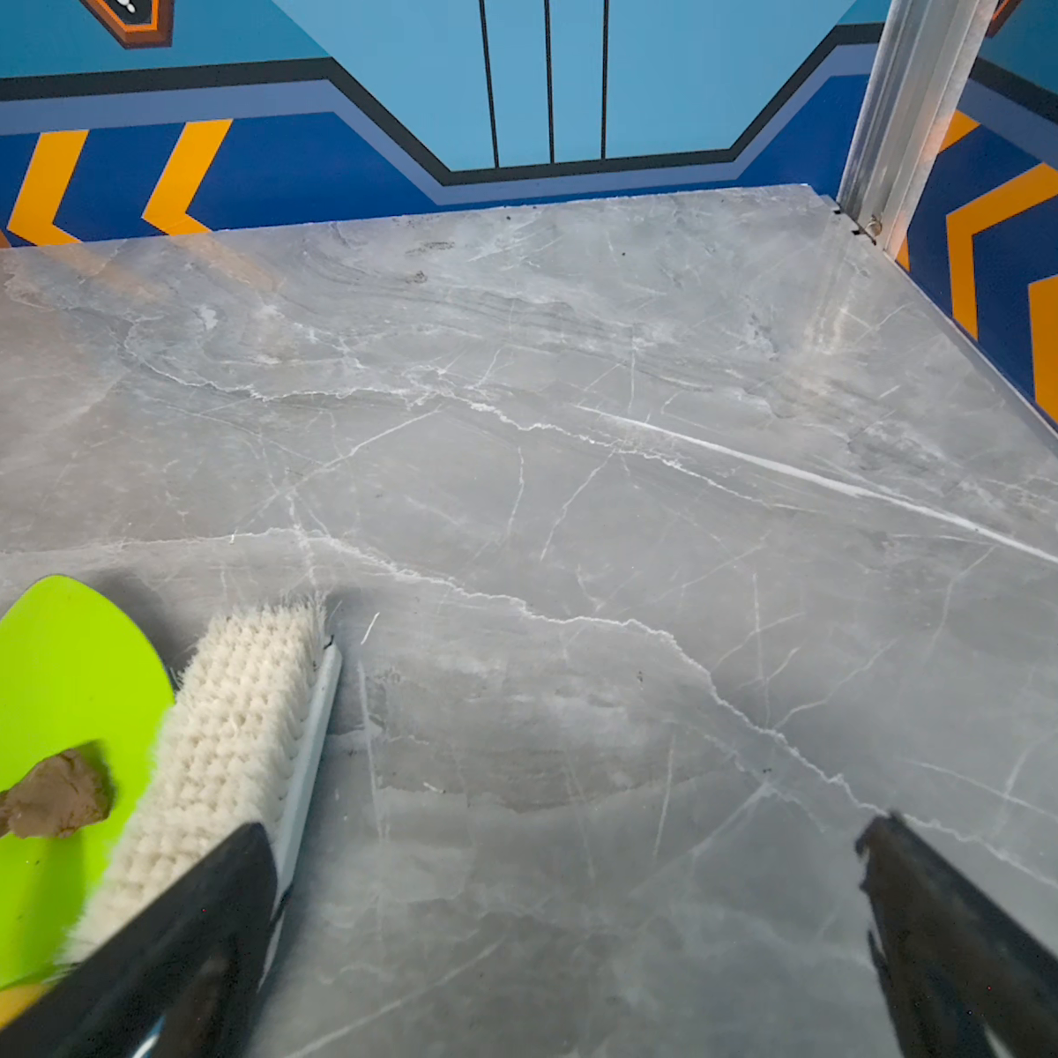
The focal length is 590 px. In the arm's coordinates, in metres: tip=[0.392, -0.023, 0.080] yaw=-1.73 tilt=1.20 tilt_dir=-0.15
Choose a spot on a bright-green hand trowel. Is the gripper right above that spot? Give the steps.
Bright-green hand trowel: at (63, 681)
Where the gripper would land: (578, 937)
Error right in the image ~ -0.157 m
Error up in the image ~ 0.059 m
Image right, in the arm's axes = (cos(yaw), sin(yaw)) = (cos(-1.73), sin(-1.73)) = (-0.159, -0.987)
Image up, in the arm's axes = (-sin(yaw), cos(yaw)) = (0.987, -0.159)
Move = error right * image right + error up * image up = -0.157 * (-0.159, -0.987) + 0.059 * (0.987, -0.159) = (0.083, 0.146) m
New position = tip + move = (0.392, -0.023) + (0.083, 0.146) = (0.475, 0.123) m
Distance to move = sqrt(0.083**2 + 0.146**2) = 0.168 m
Lined up (within 0.02 m)? 0.168 >= 0.02, so no
